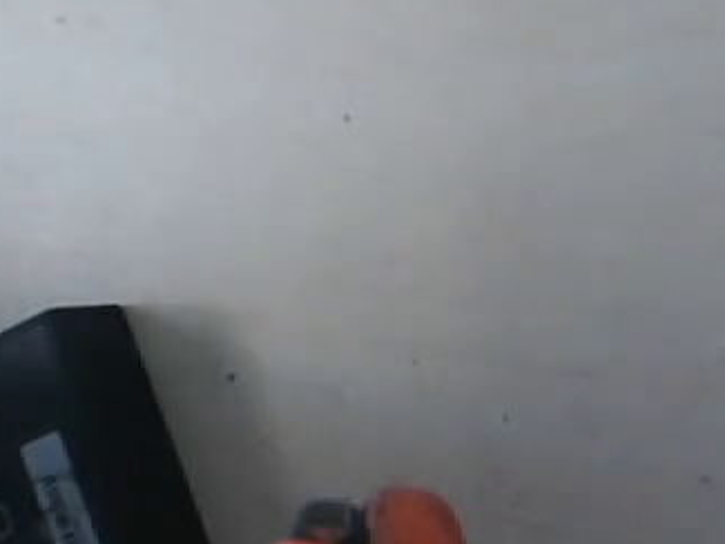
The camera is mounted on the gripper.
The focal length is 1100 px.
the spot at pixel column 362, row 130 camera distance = 8.0 inches.
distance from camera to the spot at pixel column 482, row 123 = 7.7 inches.
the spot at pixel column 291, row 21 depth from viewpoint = 8.2 inches.
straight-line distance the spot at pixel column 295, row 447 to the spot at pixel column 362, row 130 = 2.4 inches.
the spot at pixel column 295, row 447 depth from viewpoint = 8.1 inches.
